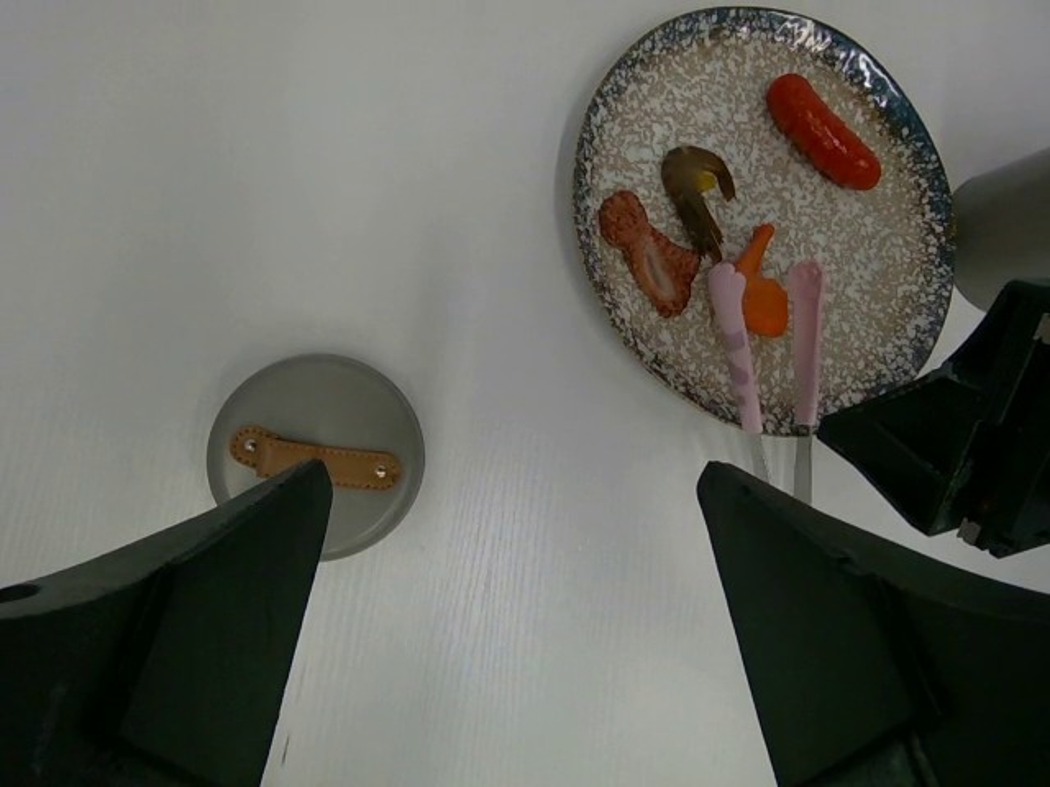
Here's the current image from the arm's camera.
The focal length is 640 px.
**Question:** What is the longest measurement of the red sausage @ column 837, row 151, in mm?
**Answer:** 92 millimetres

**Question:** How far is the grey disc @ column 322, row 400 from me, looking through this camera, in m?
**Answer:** 0.323 metres

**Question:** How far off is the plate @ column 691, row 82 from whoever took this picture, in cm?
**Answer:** 40.2 centimetres

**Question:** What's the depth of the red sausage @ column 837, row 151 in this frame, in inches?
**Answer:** 15.7 inches

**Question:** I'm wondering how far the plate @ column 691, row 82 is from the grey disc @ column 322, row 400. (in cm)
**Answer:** 30.0 centimetres

